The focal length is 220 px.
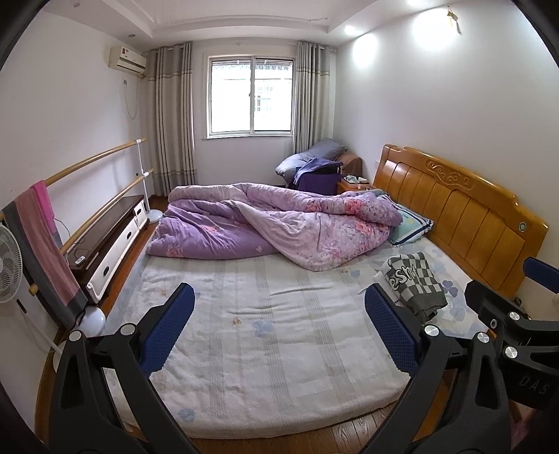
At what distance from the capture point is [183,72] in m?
2.26

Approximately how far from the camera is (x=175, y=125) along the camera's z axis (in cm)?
263.2

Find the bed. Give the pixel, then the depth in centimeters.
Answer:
(266, 335), 73.4 centimeters

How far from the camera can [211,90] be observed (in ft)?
8.75

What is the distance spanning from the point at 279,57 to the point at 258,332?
3.46 meters

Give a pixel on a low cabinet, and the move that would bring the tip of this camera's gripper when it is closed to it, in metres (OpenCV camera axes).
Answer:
(112, 241), offset (-1.471, 0.109, 1.351)

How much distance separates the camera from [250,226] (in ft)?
4.26

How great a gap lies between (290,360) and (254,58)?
11.621 ft

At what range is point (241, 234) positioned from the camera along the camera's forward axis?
1222mm

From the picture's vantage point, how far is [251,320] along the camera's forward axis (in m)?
0.80

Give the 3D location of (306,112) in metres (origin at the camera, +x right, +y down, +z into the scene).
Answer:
(0.402, -1.675, 2.905)

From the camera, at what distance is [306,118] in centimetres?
295.2

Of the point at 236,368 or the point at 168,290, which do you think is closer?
the point at 236,368

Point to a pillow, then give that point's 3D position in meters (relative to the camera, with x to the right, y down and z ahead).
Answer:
[409, 227], at (0.917, 0.016, 1.329)

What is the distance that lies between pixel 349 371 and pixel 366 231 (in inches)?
31.66

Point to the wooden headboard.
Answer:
[454,210]

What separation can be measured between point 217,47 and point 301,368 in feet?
11.90

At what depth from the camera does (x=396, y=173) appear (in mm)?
1721

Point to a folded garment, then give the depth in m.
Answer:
(416, 283), 0.750 m

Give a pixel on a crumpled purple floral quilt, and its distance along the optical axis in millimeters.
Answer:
[276,227], 1205 millimeters

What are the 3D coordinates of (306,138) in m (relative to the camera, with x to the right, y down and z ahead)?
(0.414, -1.314, 3.093)

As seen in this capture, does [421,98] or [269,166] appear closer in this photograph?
[421,98]

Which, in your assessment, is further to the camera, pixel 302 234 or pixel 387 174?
pixel 387 174
